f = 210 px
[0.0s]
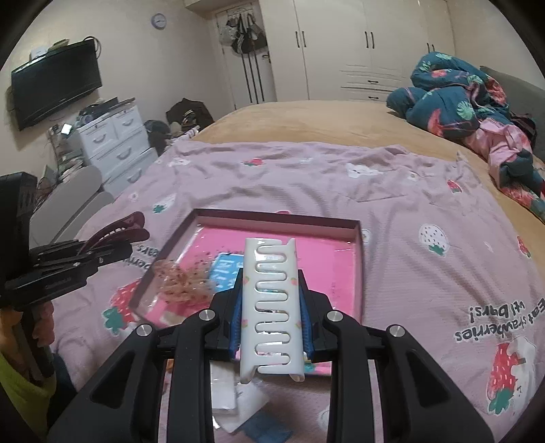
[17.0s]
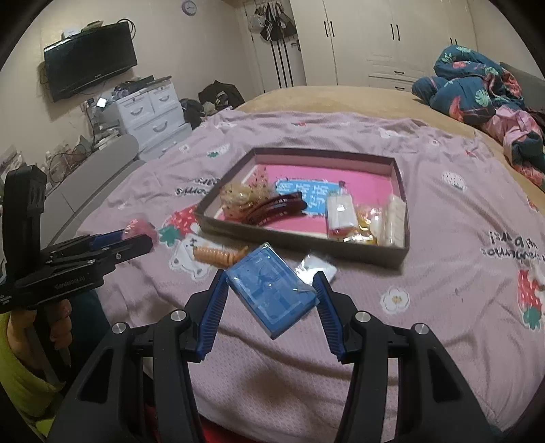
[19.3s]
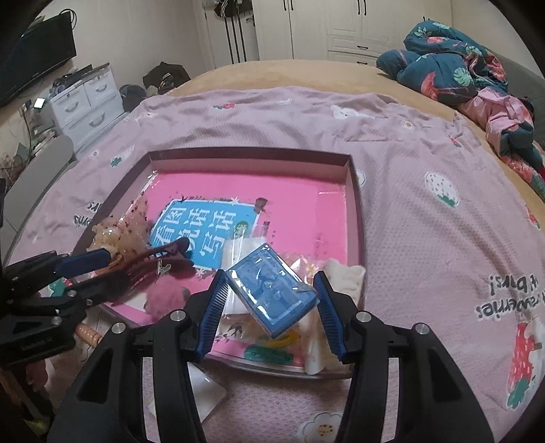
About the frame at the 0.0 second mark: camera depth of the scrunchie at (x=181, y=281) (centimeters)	27
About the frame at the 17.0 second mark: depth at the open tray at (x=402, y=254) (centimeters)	20
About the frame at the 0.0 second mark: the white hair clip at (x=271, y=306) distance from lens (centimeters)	9
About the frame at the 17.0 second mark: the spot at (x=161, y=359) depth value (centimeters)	5
